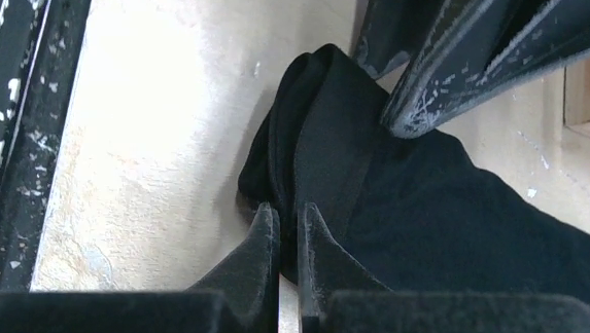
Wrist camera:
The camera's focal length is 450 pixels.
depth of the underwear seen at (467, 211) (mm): 208
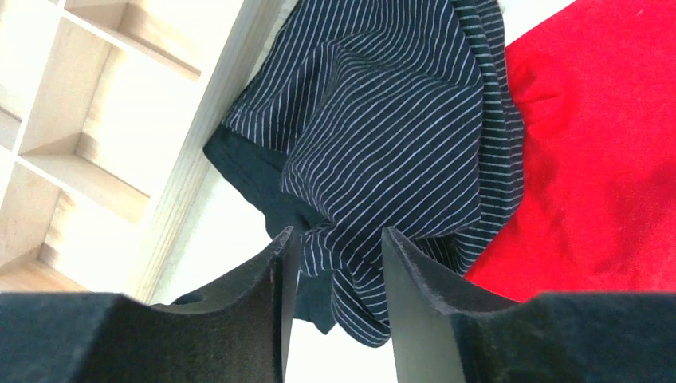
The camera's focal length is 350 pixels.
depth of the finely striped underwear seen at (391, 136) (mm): 185
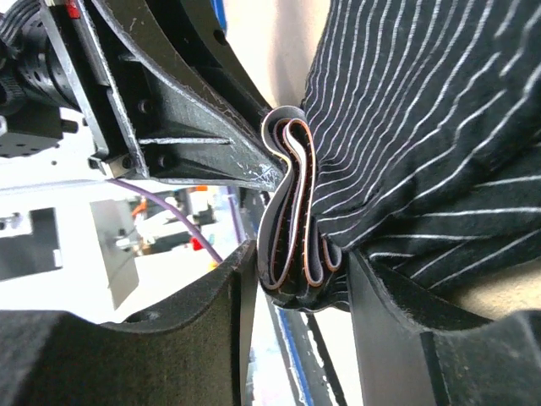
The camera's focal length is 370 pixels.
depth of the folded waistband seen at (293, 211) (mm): 146
